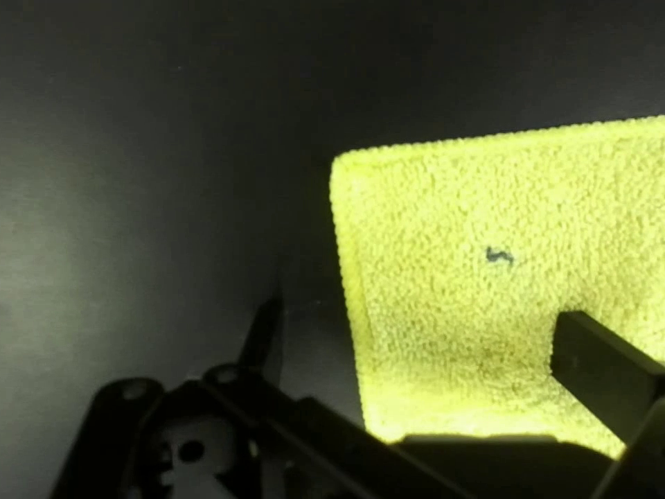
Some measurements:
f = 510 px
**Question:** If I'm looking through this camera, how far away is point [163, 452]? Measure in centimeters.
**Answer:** Close to 10.7 centimeters.

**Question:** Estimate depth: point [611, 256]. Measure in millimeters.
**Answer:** Depth: 156 millimeters.

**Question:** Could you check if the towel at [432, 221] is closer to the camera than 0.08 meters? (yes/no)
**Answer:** no

